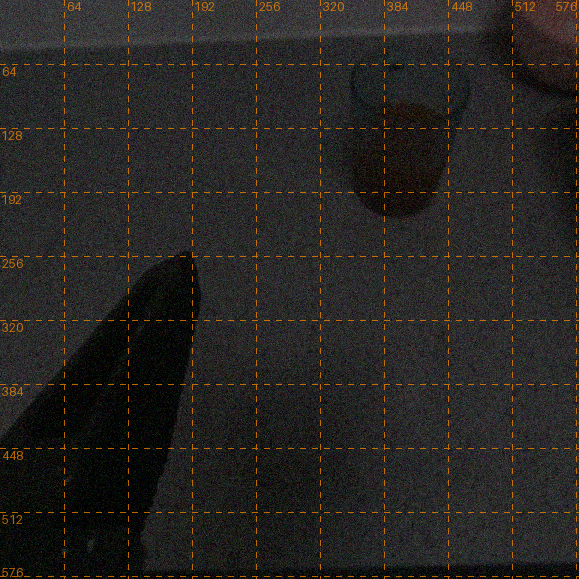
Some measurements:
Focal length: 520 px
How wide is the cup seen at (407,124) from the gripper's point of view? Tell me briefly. 7.5 cm
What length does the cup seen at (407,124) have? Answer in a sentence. I'd guess 12.8 cm.
